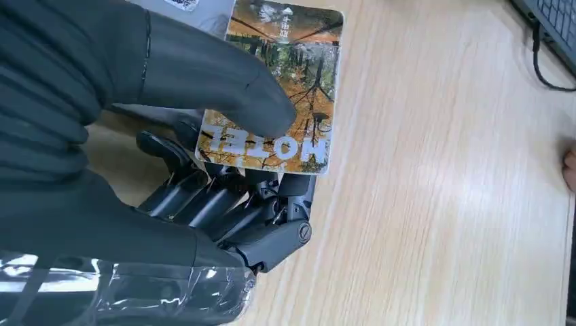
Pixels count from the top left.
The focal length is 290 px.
Query: What's the z-distance of the spot at pixel <259, 303> from the camera? Answer in a sentence.
Result: Looking through the camera, the spot at pixel <259, 303> is about 7.4 inches away.
Query: how far between the spot at pixel <259, 303> and the spot at pixel <346, 114>
Answer in a sentence.
Result: The actual distance between the spot at pixel <259, 303> and the spot at pixel <346, 114> is close to 6.0 inches.
Query: Distance of the spot at pixel <346, 114> from the lens? Answer in a sentence.
Result: The range from the camera to the spot at pixel <346, 114> is 9.2 inches.
Query: How much distance separates the camera from the spot at pixel <329, 187>? Answer in a sentence.
Result: In camera coordinates, the spot at pixel <329, 187> has a depth of 8.7 inches.
